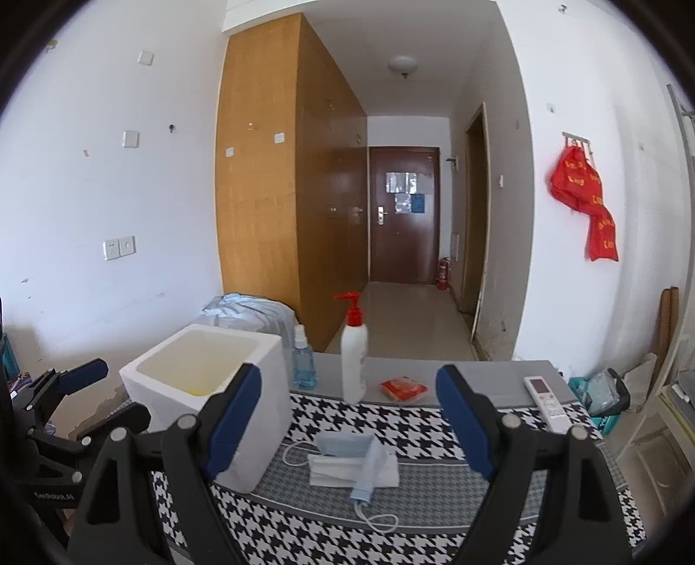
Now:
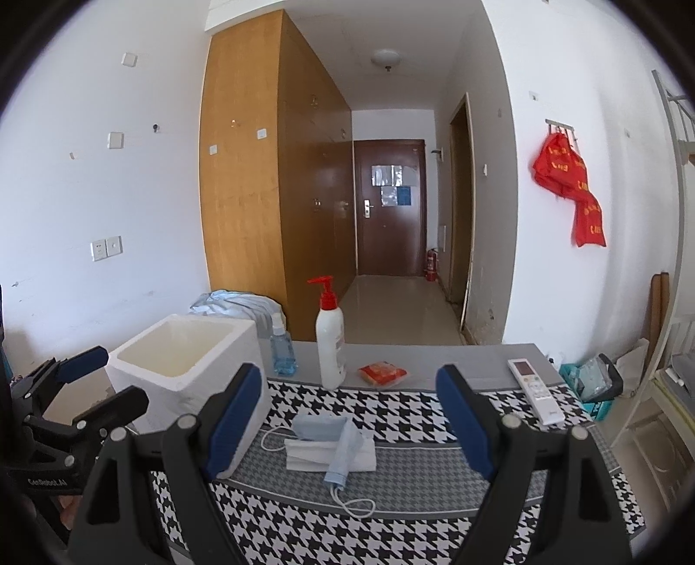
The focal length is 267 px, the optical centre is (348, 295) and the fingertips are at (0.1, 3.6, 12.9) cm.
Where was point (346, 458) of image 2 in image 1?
[372, 475]
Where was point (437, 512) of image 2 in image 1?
[457, 527]
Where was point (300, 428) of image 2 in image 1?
[324, 444]
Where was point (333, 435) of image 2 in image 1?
[356, 451]
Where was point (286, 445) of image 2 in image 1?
[309, 461]
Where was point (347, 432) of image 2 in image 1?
[374, 450]
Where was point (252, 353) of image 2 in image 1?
[277, 368]
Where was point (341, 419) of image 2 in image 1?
[367, 437]
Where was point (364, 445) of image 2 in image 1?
[387, 461]
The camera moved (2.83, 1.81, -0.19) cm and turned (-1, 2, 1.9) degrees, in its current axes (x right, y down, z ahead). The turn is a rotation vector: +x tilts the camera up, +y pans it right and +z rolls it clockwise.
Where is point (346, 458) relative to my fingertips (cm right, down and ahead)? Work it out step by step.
In image 1: (372, 475)
Lens distortion: too large to triangulate
Depth: about 26.9 cm
Right of the camera: about -0.2 cm
Down from the camera: about 18.8 cm
From the fingertips = (right, down, depth) - fingertips = (-0.2, 18.8, 26.9) - (0.1, 3.6, 12.9) = (-0.3, 15.2, 14.0) cm
Between the fingers? no
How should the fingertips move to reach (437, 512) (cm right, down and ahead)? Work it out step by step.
In image 1: (457, 527)
Lens distortion: too large to triangulate
Depth: about 21.5 cm
Right of the camera: about 10.2 cm
Down from the camera: about 24.6 cm
From the fingertips = (right, down, depth) - fingertips = (10.2, 24.6, 21.5) - (0.1, 3.6, 12.9) = (10.1, 21.0, 8.6) cm
Between the fingers? no
